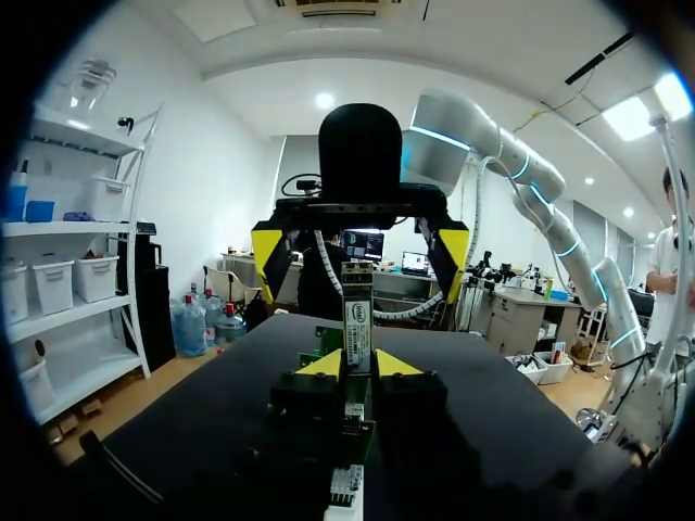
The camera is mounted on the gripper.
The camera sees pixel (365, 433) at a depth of 106mm.
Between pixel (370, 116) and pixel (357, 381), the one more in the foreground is pixel (370, 116).
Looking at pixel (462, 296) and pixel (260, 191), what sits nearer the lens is pixel (462, 296).
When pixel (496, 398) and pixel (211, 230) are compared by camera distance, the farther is pixel (211, 230).
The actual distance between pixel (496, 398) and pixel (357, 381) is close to 339mm.
